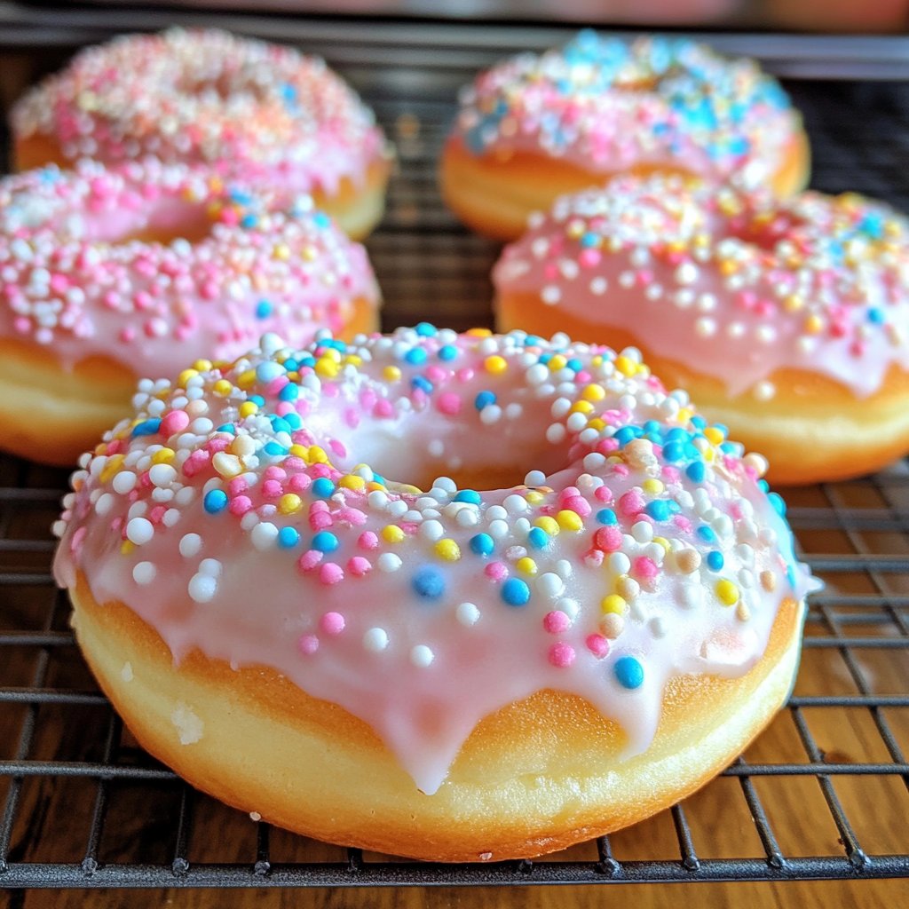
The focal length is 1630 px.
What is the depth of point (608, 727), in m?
0.18
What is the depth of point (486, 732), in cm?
18.3
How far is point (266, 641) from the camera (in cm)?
18.6
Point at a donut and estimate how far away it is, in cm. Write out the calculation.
Position in the image: (436, 591)
Edge pixels: (59, 558), (801, 623)
Apparent size = √((801 - 59)² + (623 - 558)²) = 745 px
Physical size ≈ 8.8 cm
Depth = focal length × physical size / apparent size = 1630 × 8.8 / 745 = 19.3 cm
